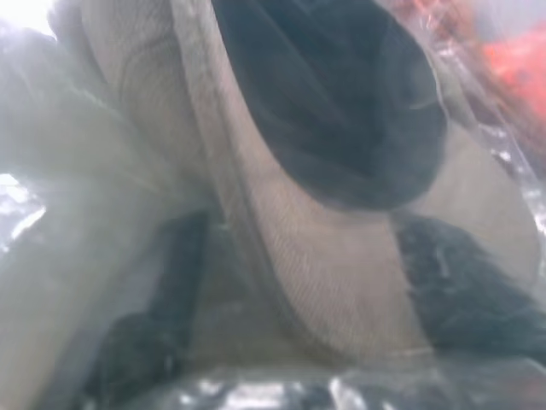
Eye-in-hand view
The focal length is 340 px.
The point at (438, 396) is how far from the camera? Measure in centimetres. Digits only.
8.2
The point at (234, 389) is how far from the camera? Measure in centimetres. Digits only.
9.8
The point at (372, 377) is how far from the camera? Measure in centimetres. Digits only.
8.5
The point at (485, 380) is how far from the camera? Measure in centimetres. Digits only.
8.8
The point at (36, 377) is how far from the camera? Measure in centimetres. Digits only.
11.4
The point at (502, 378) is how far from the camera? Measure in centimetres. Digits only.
8.9
